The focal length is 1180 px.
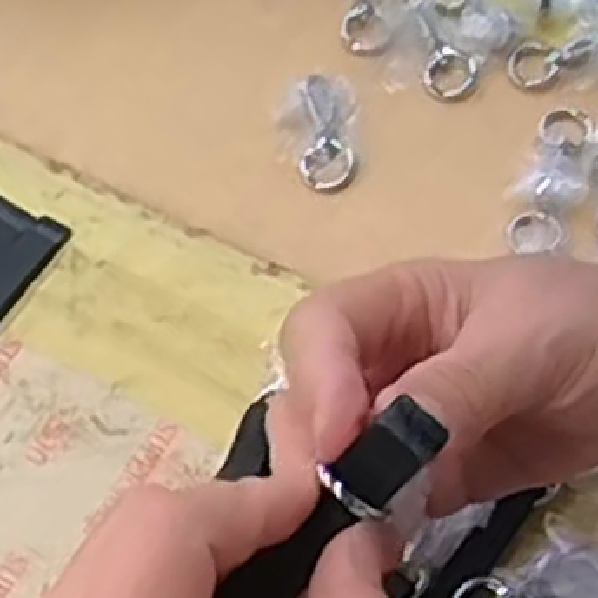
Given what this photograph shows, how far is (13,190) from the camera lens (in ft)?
1.615

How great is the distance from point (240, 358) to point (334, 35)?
158 millimetres

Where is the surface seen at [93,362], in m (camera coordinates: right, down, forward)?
(-0.076, 0.024, 0.449)

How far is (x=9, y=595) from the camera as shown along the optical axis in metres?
0.411

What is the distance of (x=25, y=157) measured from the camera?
0.500 meters

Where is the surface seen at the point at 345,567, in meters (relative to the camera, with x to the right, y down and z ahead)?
(0.010, 0.060, 0.259)

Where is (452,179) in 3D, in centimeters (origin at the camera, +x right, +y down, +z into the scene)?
(6.2, -4.8, 47.1)

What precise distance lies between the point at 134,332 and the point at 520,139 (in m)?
0.174

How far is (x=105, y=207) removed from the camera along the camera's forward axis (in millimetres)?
482

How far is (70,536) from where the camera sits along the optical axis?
419mm

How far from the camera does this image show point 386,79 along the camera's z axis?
1.651 feet

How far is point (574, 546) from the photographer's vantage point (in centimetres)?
36.5

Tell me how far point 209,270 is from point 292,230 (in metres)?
0.038

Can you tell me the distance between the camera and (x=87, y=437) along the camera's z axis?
17.14 inches

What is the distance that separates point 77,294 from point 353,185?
11.7 cm

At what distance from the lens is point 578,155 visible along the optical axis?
0.465 m

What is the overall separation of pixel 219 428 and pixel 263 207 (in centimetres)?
9.8

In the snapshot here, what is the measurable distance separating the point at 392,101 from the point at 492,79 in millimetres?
44
